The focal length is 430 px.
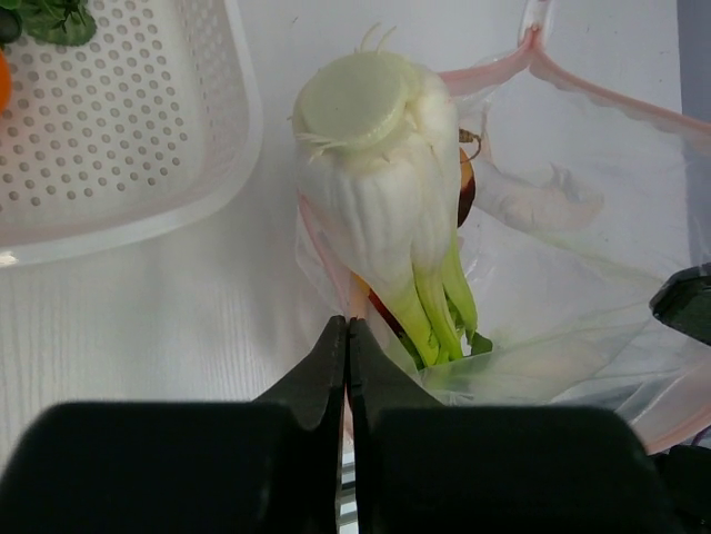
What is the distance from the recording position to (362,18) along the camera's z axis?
418 mm

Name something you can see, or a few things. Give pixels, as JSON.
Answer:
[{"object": "pink zipper strip", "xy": [606, 100]}]

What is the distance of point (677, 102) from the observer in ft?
2.20

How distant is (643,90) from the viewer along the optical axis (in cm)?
63.0

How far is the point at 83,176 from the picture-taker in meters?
0.31

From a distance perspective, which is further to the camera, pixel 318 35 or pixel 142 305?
pixel 318 35

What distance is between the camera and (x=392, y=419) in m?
0.04

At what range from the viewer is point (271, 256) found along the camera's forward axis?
1.208 ft

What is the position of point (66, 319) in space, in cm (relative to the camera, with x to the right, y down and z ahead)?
(-20.4, 3.4, 30.0)

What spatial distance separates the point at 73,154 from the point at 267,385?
22.6cm

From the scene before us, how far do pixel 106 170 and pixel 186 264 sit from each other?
8.7 centimetres

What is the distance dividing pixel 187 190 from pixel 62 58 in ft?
0.39

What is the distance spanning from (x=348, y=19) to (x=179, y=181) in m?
0.23

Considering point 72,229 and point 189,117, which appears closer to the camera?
point 72,229

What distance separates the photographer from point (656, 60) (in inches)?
25.45

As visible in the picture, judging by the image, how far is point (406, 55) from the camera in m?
0.44

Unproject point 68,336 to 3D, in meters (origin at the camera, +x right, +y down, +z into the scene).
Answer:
(-0.202, 0.046, 0.300)

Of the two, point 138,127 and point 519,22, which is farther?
point 519,22
